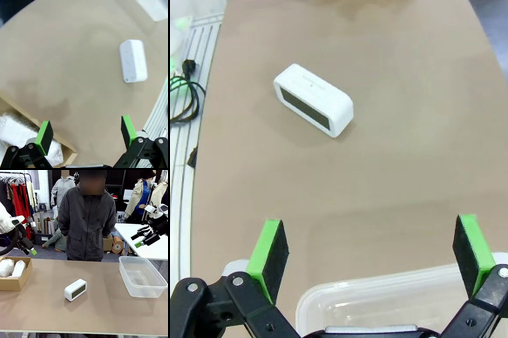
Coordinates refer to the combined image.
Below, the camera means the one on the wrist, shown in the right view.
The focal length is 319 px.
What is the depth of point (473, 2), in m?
2.04
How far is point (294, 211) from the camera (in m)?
0.47
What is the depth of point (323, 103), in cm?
47.9
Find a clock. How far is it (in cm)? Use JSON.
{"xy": [314, 100], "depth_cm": 48.2}
